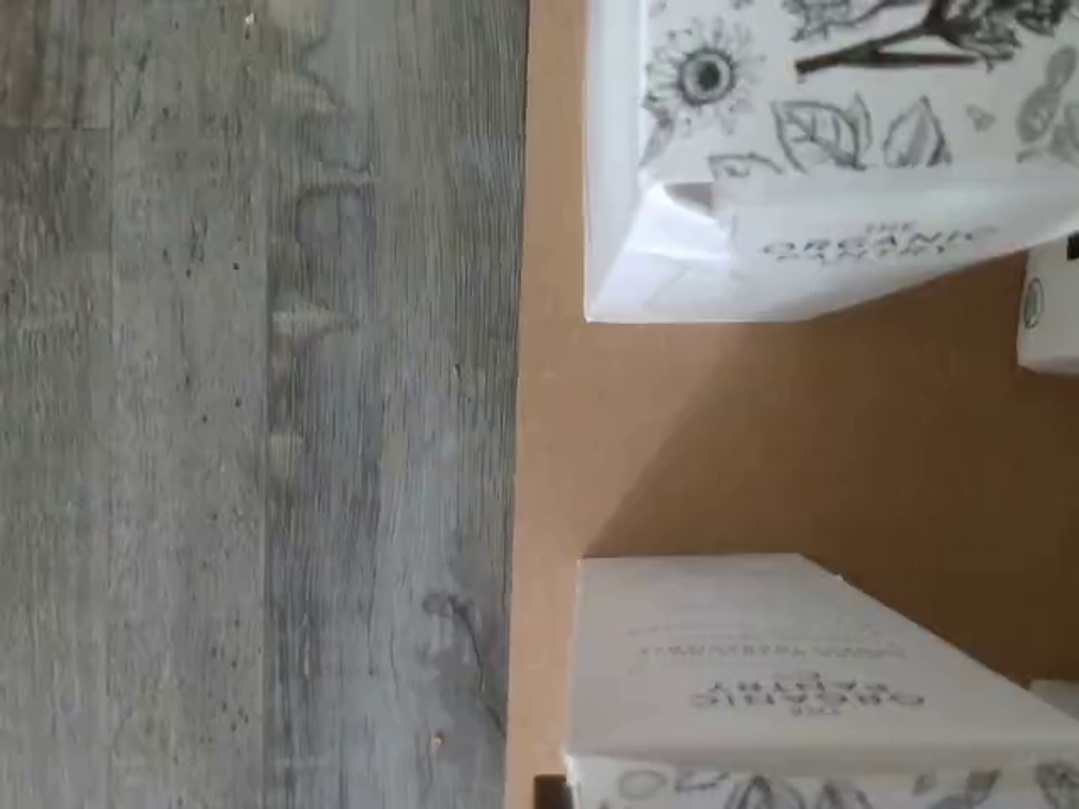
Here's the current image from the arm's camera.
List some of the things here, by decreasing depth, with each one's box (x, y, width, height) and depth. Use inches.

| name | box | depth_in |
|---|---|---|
| brown cardboard sheet | [506, 0, 573, 809] | 11.9 |
| white printed box | [585, 0, 494, 322] | 4.5 |

